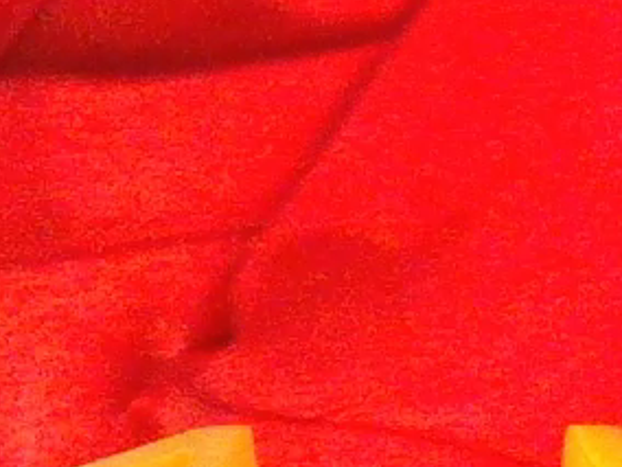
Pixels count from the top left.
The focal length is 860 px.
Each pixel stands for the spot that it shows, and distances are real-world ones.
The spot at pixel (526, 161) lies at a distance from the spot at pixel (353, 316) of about 2.9 centimetres.
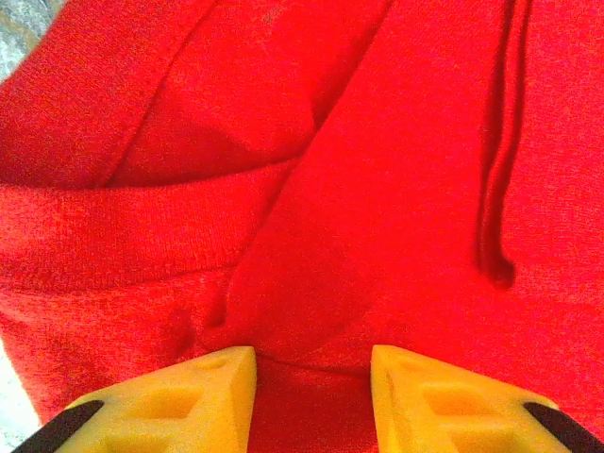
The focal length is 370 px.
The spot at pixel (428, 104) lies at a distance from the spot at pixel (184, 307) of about 7.4 centimetres.
